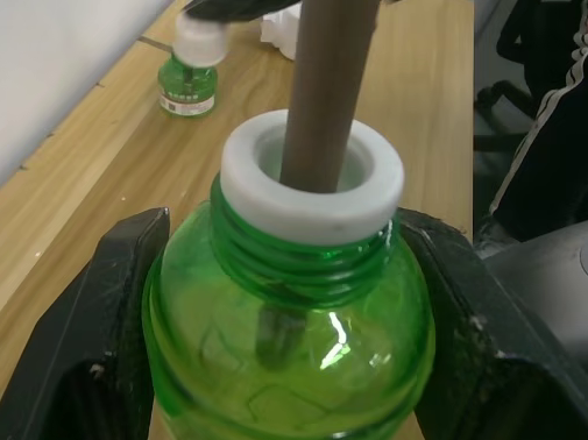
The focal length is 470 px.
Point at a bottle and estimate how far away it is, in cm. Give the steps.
Location: (188, 77)
Opposite edges: (168, 61), (217, 72)
Size in pixels = √((217 − 168)² + (72 − 61)²) = 50 px
Physical size ≈ 3.4 cm
Distance = focal length × physical size ÷ size in pixels = 470 × 3.4 ÷ 50 = 32.0 cm
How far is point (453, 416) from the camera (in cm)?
6.4
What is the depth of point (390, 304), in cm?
6.5
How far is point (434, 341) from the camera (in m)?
0.07
